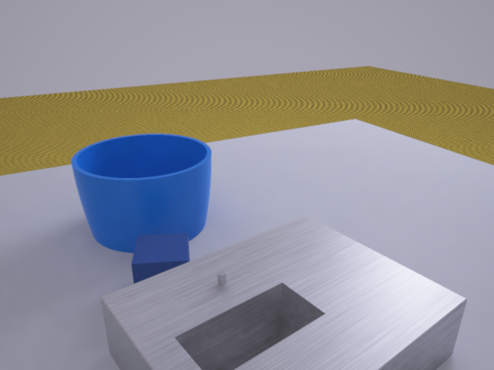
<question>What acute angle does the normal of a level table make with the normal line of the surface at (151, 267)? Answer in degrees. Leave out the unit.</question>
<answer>90</answer>
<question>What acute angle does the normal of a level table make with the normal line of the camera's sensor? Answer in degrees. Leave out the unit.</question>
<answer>66</answer>
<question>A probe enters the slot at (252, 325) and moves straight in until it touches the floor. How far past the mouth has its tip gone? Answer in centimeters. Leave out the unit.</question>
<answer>3.2</answer>
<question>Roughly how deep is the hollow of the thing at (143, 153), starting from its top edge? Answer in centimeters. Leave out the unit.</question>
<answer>5.4</answer>
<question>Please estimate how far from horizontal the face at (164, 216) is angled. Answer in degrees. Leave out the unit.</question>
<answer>84</answer>
